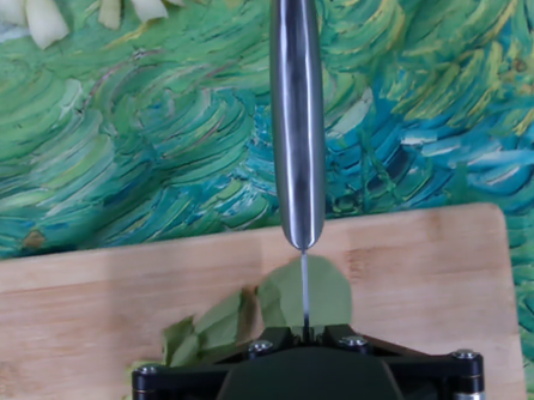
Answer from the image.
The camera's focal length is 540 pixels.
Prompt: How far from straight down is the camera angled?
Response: 3 degrees

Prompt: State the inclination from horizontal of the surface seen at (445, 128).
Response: 0 degrees

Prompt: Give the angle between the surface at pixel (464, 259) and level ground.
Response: 1 degree

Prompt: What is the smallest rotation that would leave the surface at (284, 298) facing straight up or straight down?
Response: 28 degrees

